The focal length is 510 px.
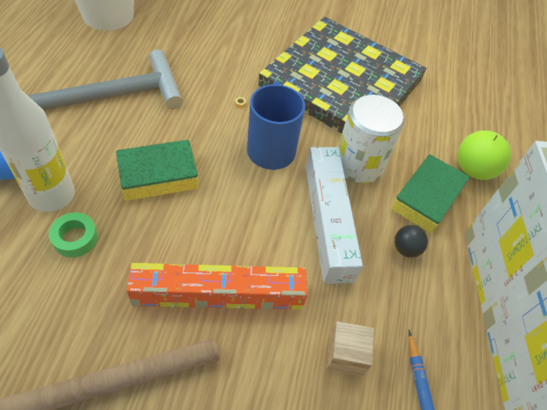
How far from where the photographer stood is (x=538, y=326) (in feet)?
1.709

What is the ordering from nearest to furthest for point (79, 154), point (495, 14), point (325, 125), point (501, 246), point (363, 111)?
point (501, 246) < point (363, 111) < point (79, 154) < point (325, 125) < point (495, 14)

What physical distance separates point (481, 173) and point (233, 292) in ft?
1.310

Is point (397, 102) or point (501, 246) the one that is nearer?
point (501, 246)

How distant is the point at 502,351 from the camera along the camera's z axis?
58.5cm

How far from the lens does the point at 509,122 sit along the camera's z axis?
2.747ft

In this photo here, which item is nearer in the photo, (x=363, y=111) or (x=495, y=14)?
(x=363, y=111)

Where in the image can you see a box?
(332, 217)

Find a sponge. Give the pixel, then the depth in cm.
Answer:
(156, 169), 67.8 cm

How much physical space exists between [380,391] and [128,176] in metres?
0.408

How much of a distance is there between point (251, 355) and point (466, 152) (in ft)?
1.365

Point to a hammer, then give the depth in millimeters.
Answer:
[118,87], 773 millimeters

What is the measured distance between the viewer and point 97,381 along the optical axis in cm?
52.7

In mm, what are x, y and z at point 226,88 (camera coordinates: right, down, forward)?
(-75, -188, 823)

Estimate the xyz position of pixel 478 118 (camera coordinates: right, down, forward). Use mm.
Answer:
(336, -142, 836)

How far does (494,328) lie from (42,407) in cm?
50.9

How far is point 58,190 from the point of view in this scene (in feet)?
2.110

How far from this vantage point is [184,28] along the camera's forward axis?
0.897 metres

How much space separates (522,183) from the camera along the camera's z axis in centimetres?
56.6

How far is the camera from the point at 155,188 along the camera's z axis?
0.678 m
